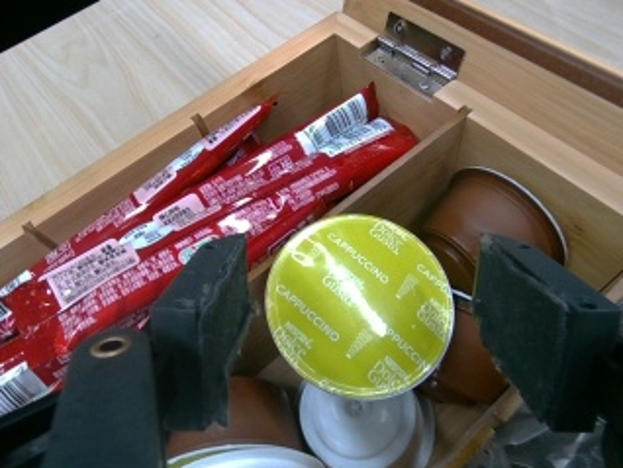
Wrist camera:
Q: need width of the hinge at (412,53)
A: 1.9 centimeters.
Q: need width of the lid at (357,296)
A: 5.3 centimeters.
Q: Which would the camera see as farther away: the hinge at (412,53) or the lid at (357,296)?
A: The hinge.
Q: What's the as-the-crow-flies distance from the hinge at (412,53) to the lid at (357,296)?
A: 10.1 centimeters.
